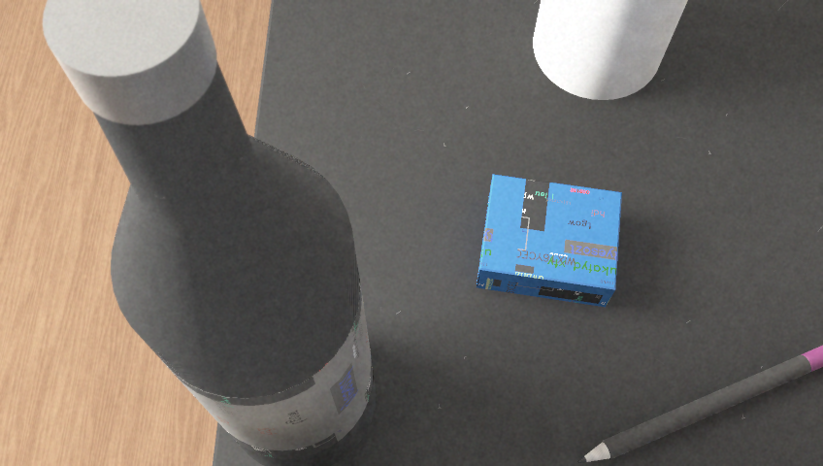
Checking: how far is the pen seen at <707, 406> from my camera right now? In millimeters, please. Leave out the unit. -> 429
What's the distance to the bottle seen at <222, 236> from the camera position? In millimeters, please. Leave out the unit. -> 223
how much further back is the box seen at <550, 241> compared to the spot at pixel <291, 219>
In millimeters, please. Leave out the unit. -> 208
